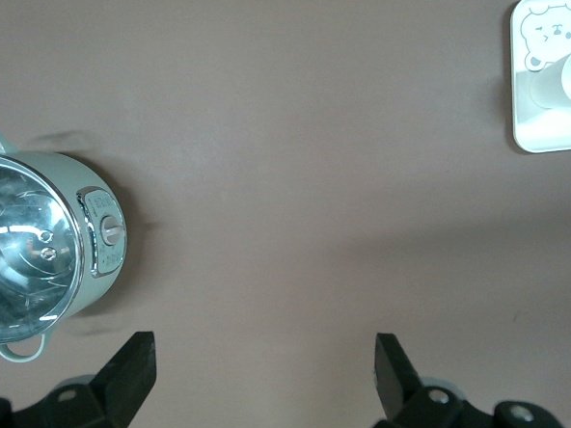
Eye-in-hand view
Question: Estimate the distance from the camera to pixel (146, 415). [centimeters] Digits only.
Answer: 62.8

Question: If I'm looking through this camera, how far away is pixel (395, 219)? [centimeters] Digits only.
Answer: 57.2

Question: Looking at this photo, what's the depth of pixel (408, 84)? [centimeters] Digits only.
Answer: 54.6

Question: In this picture, how far from the camera is pixel (179, 25)? [centimeters] Digits only.
Answer: 54.6

Question: Measure pixel (565, 216) to pixel (146, 415), straight line. [centimeters] Digits only.
Answer: 74.7

